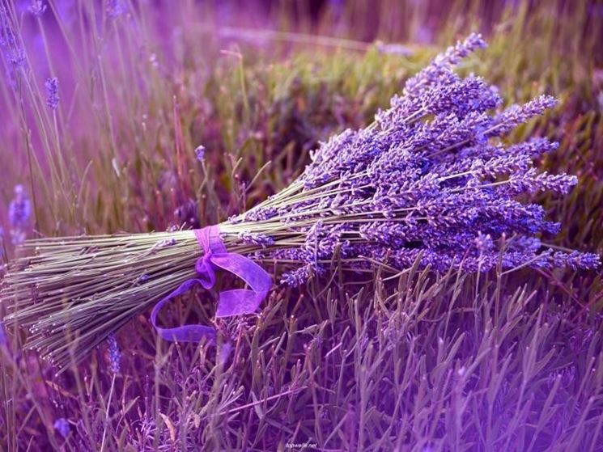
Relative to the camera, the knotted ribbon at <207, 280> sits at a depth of 0.708 meters.
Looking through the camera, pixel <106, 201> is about 0.831 meters away.
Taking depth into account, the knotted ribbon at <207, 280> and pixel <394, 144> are 0.163 meters apart.
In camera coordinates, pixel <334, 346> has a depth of 0.658 meters.
